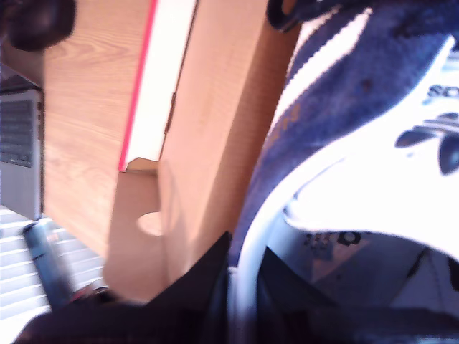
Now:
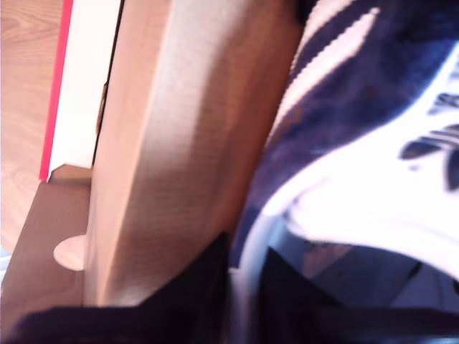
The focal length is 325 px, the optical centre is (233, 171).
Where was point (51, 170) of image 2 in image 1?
[127, 162]
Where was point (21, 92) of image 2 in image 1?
[94, 104]
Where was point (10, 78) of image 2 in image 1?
[84, 93]
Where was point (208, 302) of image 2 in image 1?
on the gripper
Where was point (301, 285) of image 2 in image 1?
on the gripper
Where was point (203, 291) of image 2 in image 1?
on the gripper
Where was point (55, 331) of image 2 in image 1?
on the gripper
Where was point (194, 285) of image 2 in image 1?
on the gripper
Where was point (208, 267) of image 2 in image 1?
on the gripper
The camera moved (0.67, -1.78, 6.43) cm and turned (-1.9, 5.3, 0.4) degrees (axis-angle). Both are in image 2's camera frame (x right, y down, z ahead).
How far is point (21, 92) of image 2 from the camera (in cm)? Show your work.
In image 1: (94, 104)
Lens distortion: small
Without the rotation = (94, 104) rotated by (1.9, -5.3, -0.4) degrees = (55, 90)
Shift in x = 55 - 21 = 34 px
Pixels from centre = 55 - 233 = -178 px
Depth = (focal length × move right - pixels from centre × move ahead) / shift = (325 × 0.67 - (-178) × 6.43) / 34 = (217.75 - (-1144.54)) / 34 = 1362.29 / 34 = 40.1 cm
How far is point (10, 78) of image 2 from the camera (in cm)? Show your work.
In image 1: (84, 93)
Lens distortion: small
Without the rotation = (84, 93) rotated by (1.9, -5.3, -0.4) degrees = (44, 79)
Shift in x = 44 - 10 = 34 px
Pixels from centre = 44 - 233 = -189 px
Depth = (focal length × move right - pixels from centre × move ahead) / shift = (325 × 0.67 - (-189) × 6.43) / 34 = (217.75 - (-1215.27)) / 34 = 1433.02 / 34 = 42.1 cm
